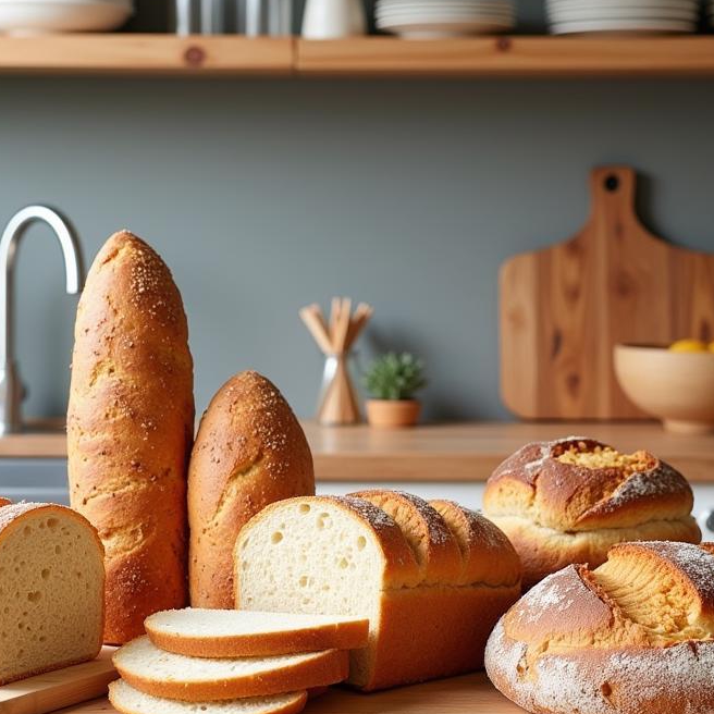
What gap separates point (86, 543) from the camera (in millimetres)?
1075

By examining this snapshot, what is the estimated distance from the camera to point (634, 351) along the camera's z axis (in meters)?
2.73

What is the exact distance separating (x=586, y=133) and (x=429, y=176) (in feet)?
1.12

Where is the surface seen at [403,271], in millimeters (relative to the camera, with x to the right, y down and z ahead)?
(98, -181, 3023)

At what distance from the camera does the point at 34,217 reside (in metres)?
2.70

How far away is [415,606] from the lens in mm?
1045

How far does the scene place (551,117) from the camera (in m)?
3.02

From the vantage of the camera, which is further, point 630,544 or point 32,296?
point 32,296

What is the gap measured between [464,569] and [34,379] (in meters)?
2.05

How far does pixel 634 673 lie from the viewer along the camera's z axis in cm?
93

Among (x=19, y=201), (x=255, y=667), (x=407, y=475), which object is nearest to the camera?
(x=255, y=667)

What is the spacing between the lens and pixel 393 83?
3.00 metres

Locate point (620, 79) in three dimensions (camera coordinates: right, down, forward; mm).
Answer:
(553, -581, 3006)

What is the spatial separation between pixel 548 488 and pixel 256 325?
191 centimetres

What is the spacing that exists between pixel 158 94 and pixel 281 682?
219cm

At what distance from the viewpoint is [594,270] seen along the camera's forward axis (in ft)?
9.80

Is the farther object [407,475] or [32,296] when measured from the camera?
[32,296]

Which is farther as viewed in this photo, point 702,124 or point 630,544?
point 702,124

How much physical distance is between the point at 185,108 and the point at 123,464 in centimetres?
197

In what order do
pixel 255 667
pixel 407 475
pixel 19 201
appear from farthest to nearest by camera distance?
pixel 19 201, pixel 407 475, pixel 255 667

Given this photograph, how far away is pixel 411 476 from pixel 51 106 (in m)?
1.18

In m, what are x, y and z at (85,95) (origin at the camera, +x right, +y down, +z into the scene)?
(-0.57, -0.55, 2.97)

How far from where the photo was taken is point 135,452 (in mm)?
1119
